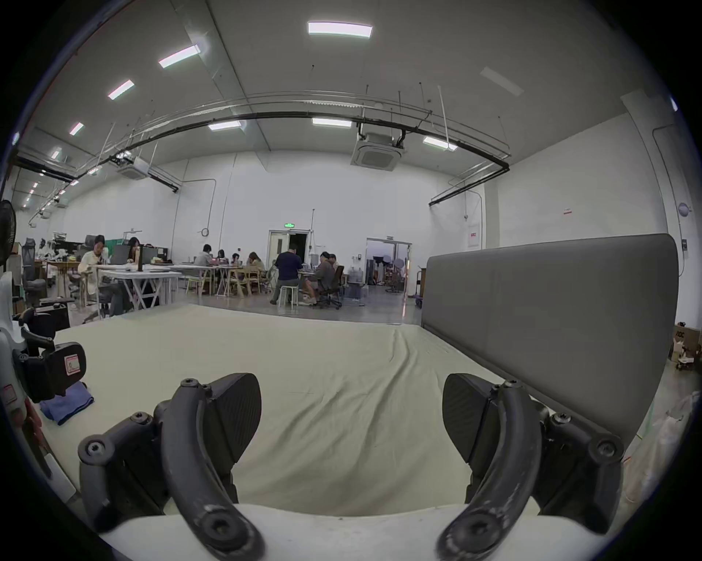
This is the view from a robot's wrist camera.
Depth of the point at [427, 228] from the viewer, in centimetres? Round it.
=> 761 cm
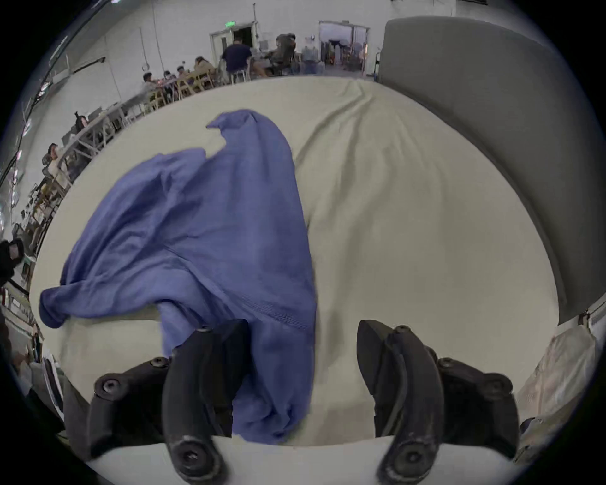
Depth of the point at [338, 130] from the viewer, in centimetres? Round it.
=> 28 cm
